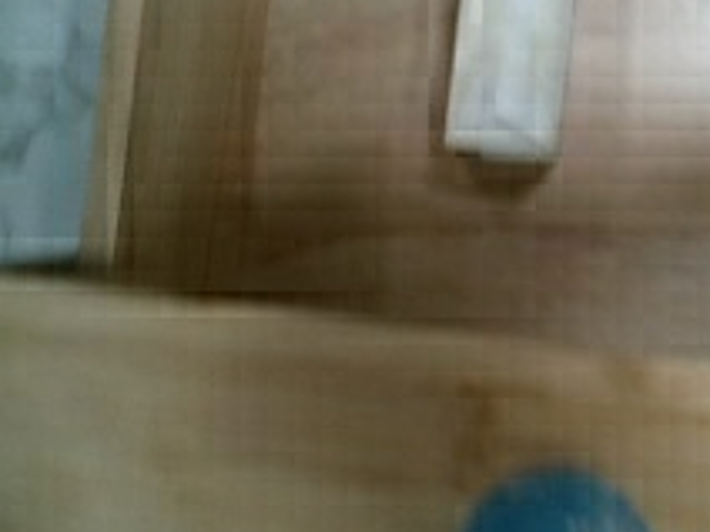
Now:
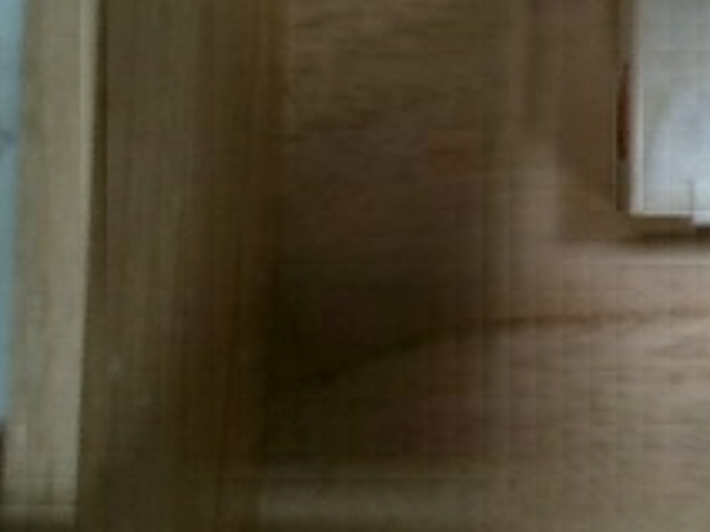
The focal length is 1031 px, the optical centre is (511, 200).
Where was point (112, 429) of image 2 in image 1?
[136, 226]
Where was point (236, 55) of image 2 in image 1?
[224, 44]
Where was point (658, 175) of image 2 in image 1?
[466, 126]
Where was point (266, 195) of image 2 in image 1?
[242, 135]
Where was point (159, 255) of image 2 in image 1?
[167, 144]
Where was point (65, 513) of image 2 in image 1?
[109, 258]
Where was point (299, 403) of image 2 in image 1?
[258, 271]
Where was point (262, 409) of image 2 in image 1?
[234, 271]
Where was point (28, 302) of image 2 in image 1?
[98, 150]
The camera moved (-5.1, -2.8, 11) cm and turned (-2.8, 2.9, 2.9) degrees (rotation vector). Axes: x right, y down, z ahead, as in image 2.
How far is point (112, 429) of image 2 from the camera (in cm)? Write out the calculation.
In image 1: (136, 226)
Lens distortion: small
Without the rotation = (136, 226) rotated by (2.8, -2.9, -2.9) degrees = (77, 196)
Disparity in y = 196 - 429 = -233 px
Pixels from centre = 196 - 200 = -4 px
Depth = (focal length · move down - pixels from centre · move ahead) / disparity = (1031 · (-2.8) - (-4) · 11) / (-233) = (-2886.8 - (-44)) / (-233) = -2842.8 / (-233) = 12.2 cm
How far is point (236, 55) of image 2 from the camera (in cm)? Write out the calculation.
In image 1: (224, 44)
Lens distortion: small
Without the rotation = (224, 44) rotated by (2.8, -2.9, -2.9) degrees = (155, 6)
Disparity in x = 155 - 236 = -81 px
Pixels from centre = 155 - 511 = -356 px
Depth = (focal length · move right - pixels from centre · move ahead) / disparity = (1031 · (-5.1) - (-356) · 11) / (-81) = (-5258.1 - (-3916)) / (-81) = -1342.1 / (-81) = 16.6 cm
